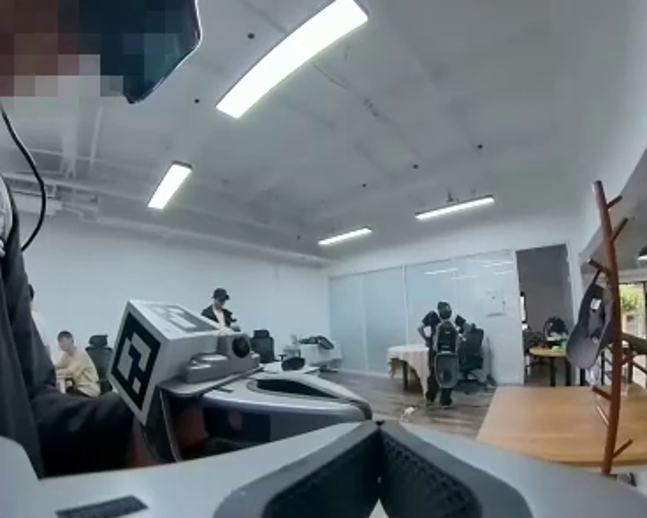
What is the true 3D distance from the point at x=368, y=60 to the point at x=547, y=257? Give it in feet. Leave out the unit.
15.1
What's the depth of the point at x=429, y=236 in this frame? Give it in feet. Leave out the unit.
16.2
Estimate the camera's range to the point at x=547, y=257. Give it in feet. Leave out the unit.
13.2
Estimate depth: the point at x=516, y=199. Give it in feet. Leave out the unit.
12.7
i need the depth for the point at x=574, y=95
Give it in feet. Leave out the unit.
6.7
I need the actual distance from the point at x=429, y=236 to the point at x=563, y=113, not the on-screen one. Give it in feet. Leave out the unit.
10.2
Depth estimate for the point at x=563, y=113, please. Give it in feet. Leave out the unit.
7.8
